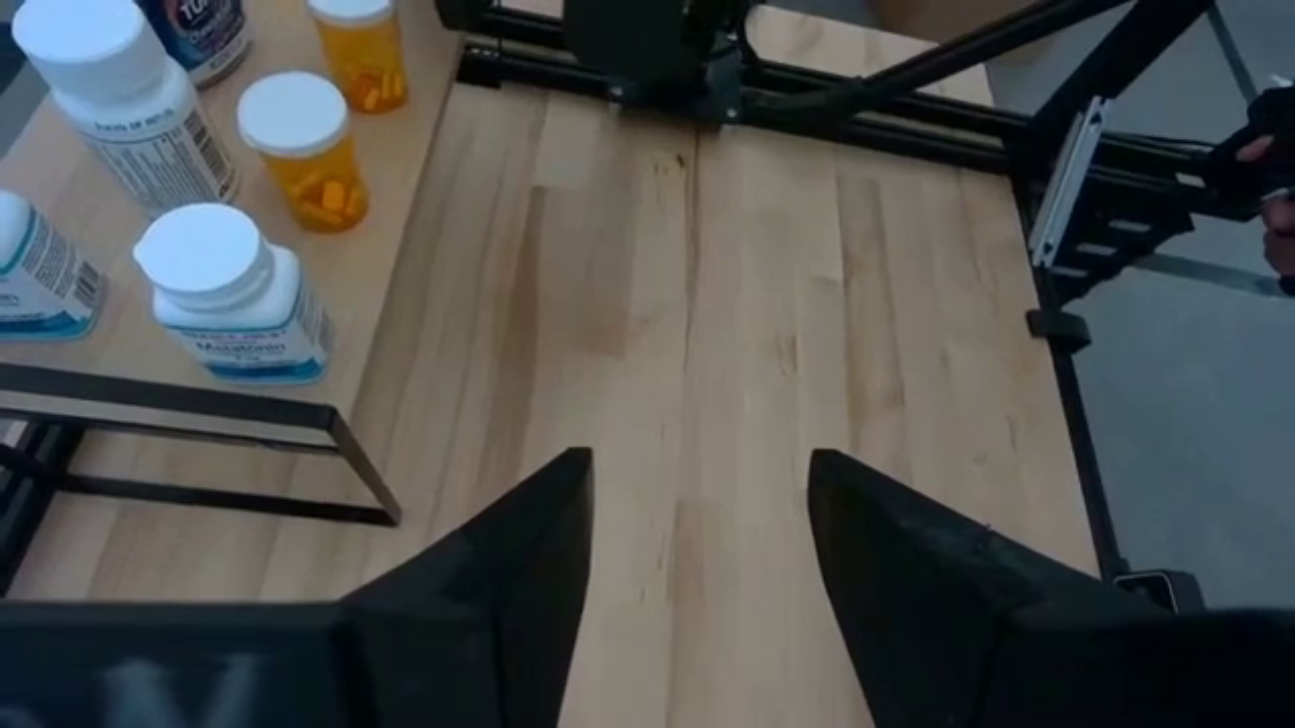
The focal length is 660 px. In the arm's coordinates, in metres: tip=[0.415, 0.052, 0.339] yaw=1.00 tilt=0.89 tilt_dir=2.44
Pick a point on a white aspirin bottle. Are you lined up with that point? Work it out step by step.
White aspirin bottle: at (51, 282)
Going straight down, the gripper lands at: (586, 678)
Offset right in the picture ~ -0.238 m
Offset up in the picture ~ 0.126 m
Picture right, in the arm's axes = (cos(yaw), sin(yaw)) = (cos(1.00), sin(1.00)) = (0.540, 0.841)
Picture up, in the arm's axes = (-sin(yaw), cos(yaw)) = (-0.841, 0.540)
Move = offset right * picture right + offset up * picture up = -0.238 * (0.540, 0.841) + 0.126 * (-0.841, 0.540) = (-0.234, -0.132) m
Target = tip + move = (0.415, 0.052) + (-0.234, -0.132) = (0.181, -0.080) m
Length of the move = sqrt((-0.234)**2 + (-0.132)**2) = 0.269 m
Lined up (within 0.02 m)? 0.269 >= 0.02, so no
